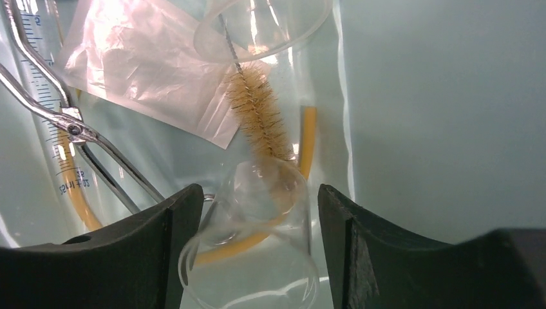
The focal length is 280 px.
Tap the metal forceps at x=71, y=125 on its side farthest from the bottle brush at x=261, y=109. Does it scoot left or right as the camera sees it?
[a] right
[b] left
a
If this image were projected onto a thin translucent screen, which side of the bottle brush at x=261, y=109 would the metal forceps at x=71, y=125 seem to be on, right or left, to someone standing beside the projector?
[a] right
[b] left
b
